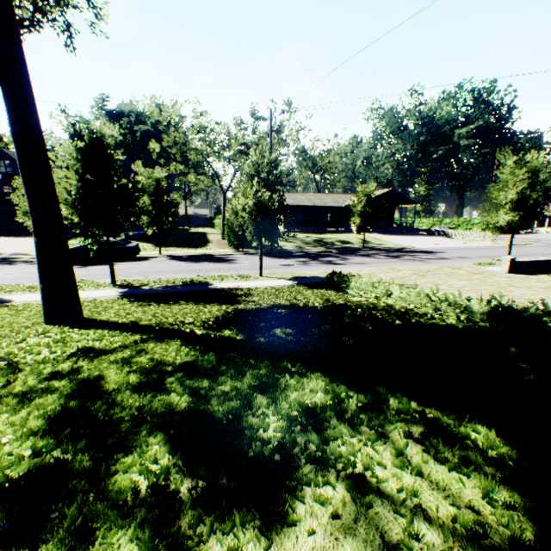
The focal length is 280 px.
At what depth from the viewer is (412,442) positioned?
7.71 ft

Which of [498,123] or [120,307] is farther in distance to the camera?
[498,123]

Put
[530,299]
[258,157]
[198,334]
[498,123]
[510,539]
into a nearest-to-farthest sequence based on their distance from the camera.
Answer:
[510,539], [198,334], [530,299], [258,157], [498,123]

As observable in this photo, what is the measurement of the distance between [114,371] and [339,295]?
7474 mm

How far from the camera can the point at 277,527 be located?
5.59 feet

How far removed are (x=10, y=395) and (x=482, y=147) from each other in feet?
290

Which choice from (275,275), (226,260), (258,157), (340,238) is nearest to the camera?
(258,157)

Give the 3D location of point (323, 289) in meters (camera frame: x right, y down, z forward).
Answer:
(1.95, 0.58, 11.26)

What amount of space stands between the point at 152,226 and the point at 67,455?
23.3 metres

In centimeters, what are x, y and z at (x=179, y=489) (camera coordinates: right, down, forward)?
(-68, 152, 196)

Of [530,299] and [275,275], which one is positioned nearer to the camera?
[530,299]

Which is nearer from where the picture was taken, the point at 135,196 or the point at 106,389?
the point at 106,389

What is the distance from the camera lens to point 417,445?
2.32 m

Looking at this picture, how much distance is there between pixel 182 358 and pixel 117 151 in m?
11.9

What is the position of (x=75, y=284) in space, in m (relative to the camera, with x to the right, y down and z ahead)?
(-5.29, 0.24, 7.28)

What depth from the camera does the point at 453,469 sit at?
2.06m

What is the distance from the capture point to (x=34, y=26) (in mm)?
8070

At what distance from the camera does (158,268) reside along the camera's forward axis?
58.1 feet

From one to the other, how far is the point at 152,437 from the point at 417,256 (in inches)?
929

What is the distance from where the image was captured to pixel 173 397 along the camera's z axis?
3.05 meters

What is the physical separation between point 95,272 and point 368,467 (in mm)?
18301

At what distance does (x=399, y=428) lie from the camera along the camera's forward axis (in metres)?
2.53

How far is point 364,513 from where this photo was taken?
1.77 m
